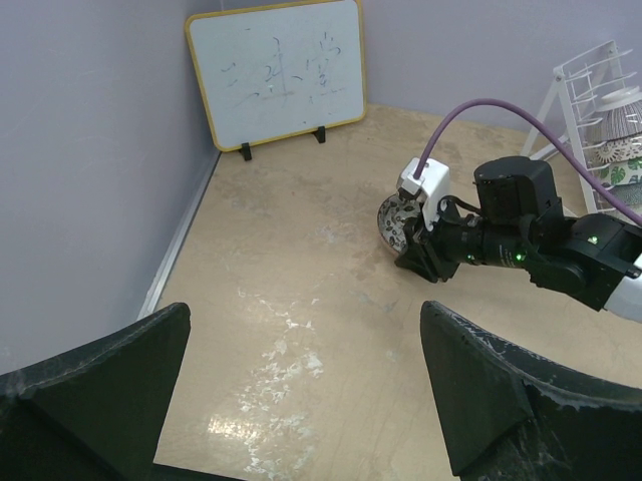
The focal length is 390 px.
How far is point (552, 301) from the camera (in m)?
0.609
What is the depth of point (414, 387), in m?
0.523
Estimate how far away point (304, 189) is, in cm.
68.1
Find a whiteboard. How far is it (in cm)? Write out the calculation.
Pixel: (279, 69)
Opposite edges: (199, 84), (363, 64)
Apparent span = sqrt((363 - 199)**2 + (84 - 64)**2) = 165 px
Real span ~ 29.5 cm
Distance = focal length * real span / apparent span = 390 * 29.5 / 165 = 69.7 cm
